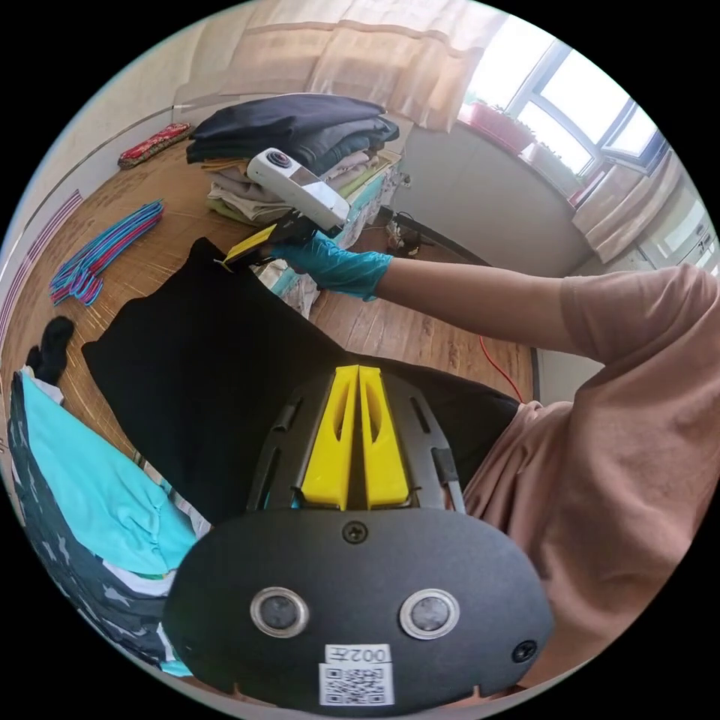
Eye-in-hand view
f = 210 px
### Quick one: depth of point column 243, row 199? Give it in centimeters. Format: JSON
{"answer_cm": 34.8}

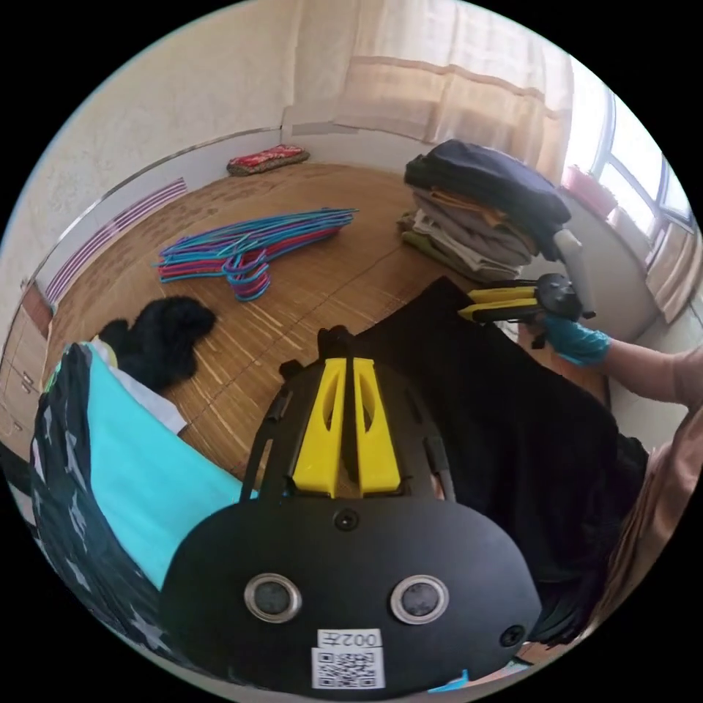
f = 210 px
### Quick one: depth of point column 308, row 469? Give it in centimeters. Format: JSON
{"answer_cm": 6.4}

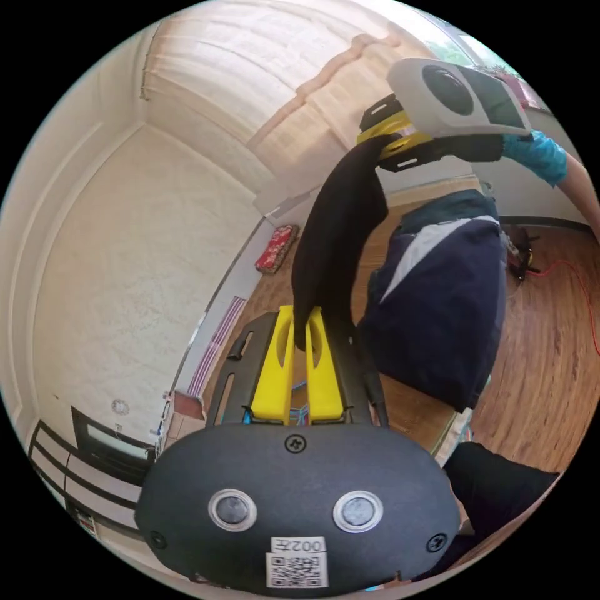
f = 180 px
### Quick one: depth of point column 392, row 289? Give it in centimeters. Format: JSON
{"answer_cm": 42.5}

